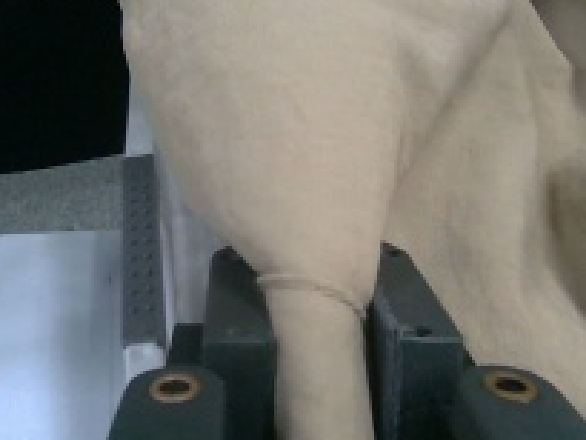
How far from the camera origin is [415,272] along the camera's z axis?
96 mm

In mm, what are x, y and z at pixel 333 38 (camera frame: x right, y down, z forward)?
(6, -29, 102)

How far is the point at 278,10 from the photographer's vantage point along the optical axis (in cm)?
10.0

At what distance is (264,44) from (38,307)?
0.636 ft

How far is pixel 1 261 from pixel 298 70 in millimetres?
217

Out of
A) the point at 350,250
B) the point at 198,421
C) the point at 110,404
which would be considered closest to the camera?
the point at 198,421

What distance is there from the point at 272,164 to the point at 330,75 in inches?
0.71

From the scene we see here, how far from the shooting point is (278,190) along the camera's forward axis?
0.301 feet

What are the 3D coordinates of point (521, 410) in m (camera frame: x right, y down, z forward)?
(0.025, 0.021, 0.069)

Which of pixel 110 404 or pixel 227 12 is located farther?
pixel 110 404

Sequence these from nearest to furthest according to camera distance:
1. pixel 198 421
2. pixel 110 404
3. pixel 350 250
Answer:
pixel 198 421 → pixel 350 250 → pixel 110 404

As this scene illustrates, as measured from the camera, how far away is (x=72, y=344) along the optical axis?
0.24m

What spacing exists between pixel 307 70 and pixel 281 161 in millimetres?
16

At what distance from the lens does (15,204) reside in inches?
47.66

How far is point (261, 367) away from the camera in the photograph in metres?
0.08

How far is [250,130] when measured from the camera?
0.308 ft

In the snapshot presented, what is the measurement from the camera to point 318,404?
79 mm

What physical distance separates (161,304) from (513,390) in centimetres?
10.5

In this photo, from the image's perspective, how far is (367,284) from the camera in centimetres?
9.1

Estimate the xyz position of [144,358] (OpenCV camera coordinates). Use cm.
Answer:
(-3.6, 3.3, 14.6)

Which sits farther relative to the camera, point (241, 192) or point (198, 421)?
point (241, 192)

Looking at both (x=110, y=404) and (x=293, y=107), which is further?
(x=110, y=404)
